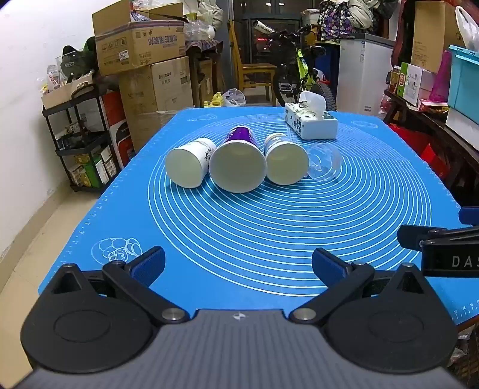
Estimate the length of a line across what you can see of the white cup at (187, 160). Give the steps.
Real span ≈ 7.6 cm
Edge pixels: (179, 185), (195, 140)
Span in the image = sqrt((195 - 179)^2 + (185 - 140)^2) = 48 px
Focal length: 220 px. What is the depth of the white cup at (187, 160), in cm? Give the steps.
Distance from the camera = focal length * real span / span in the image = 220 * 7.6 / 48 = 34.8 cm
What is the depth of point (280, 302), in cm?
19.6
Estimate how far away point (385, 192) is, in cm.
31.5
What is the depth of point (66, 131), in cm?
93.6
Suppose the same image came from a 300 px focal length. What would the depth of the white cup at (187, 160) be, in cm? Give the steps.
Distance from the camera = focal length * real span / span in the image = 300 * 7.6 / 48 = 47.5 cm
